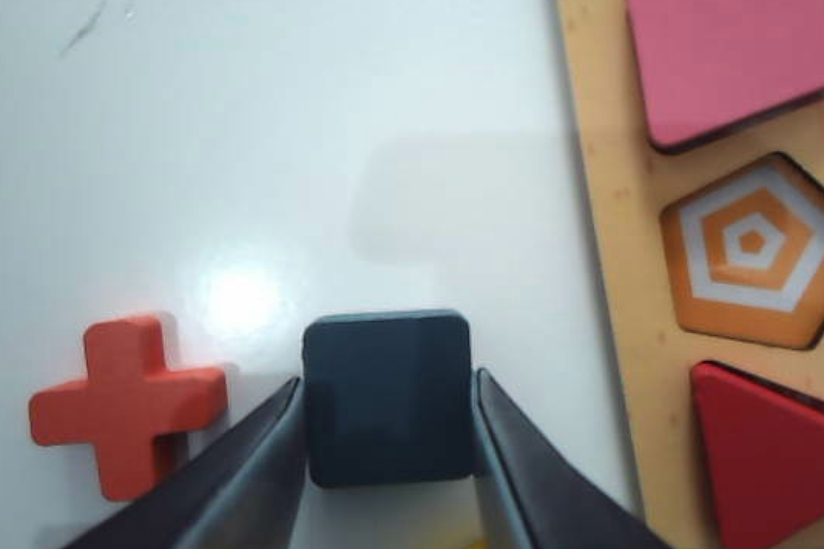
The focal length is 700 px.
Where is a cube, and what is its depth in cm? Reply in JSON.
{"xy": [388, 397], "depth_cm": 13.4}
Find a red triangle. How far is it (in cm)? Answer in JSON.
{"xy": [776, 460], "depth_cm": 12.7}
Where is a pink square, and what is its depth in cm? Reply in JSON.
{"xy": [733, 45], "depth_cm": 12.4}
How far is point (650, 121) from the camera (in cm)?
12.8
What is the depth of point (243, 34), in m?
0.145
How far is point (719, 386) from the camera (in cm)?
13.0
